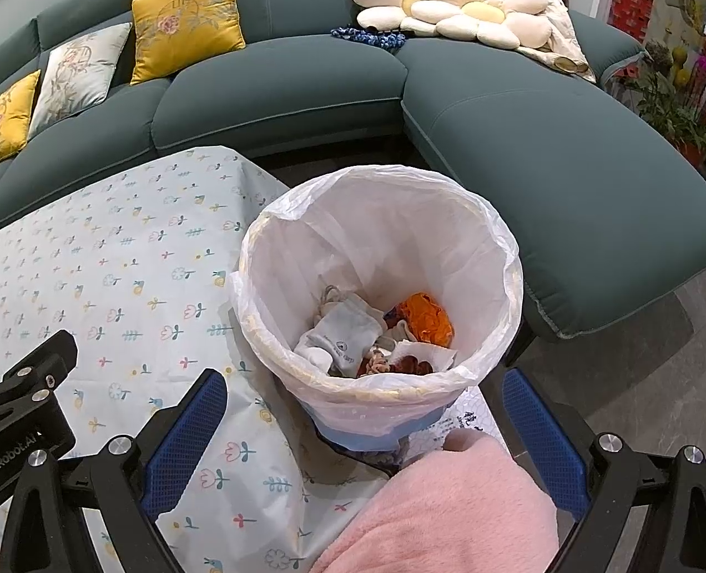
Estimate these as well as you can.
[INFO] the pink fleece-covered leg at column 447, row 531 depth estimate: 5.6 inches
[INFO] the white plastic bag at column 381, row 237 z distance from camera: 16.9 inches
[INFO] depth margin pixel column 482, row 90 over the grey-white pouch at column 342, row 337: 9.7 inches
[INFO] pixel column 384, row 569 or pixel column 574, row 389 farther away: pixel column 574, row 389
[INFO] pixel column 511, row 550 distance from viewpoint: 4.7 inches
